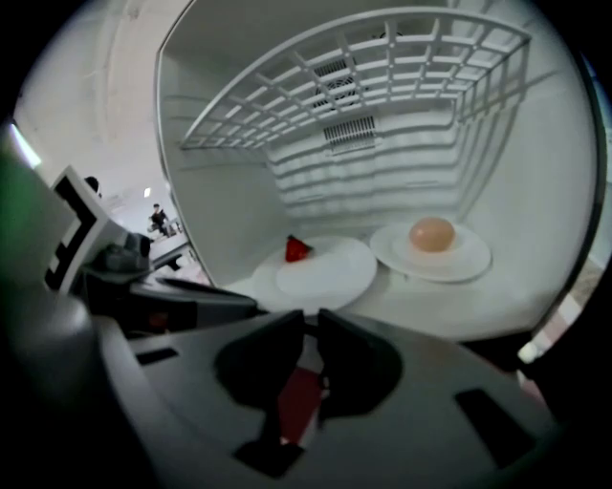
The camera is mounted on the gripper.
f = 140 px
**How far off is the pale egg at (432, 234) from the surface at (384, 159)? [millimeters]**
146 mm

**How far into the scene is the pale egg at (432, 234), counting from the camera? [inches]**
5.2 in

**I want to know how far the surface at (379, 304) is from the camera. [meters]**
0.115 m

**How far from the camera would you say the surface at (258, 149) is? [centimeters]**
25.2 cm

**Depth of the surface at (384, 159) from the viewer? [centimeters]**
20.2 cm

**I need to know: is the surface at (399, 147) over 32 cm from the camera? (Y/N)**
N

